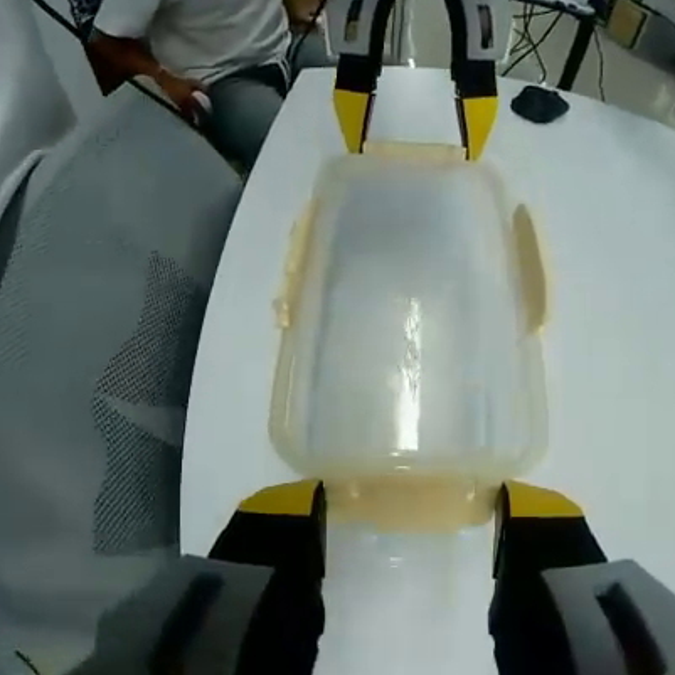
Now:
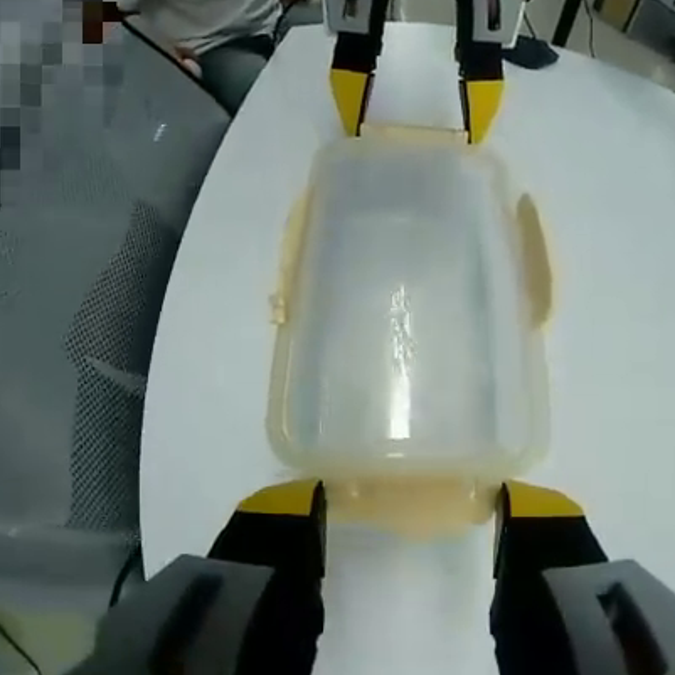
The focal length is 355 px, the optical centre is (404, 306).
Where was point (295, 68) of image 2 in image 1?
[308, 118]
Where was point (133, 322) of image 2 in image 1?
[164, 379]
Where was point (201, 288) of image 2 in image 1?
[230, 356]
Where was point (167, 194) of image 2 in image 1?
[189, 254]
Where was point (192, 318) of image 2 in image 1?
[224, 384]
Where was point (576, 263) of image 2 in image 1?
[570, 332]
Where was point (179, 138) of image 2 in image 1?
[198, 197]
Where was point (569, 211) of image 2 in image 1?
[567, 278]
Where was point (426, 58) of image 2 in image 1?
[436, 109]
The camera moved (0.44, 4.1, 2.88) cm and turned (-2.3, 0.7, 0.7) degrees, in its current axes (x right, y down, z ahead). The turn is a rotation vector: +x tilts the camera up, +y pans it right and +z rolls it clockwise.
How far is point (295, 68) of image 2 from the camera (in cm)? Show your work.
Match in image 1: (308, 118)
Lens distortion: too large to triangulate
Depth by eye ≈ 33.6 cm
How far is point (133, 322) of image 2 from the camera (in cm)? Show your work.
Match in image 1: (164, 379)
Lens distortion: too large to triangulate
Depth by eye ≈ 21.0 cm
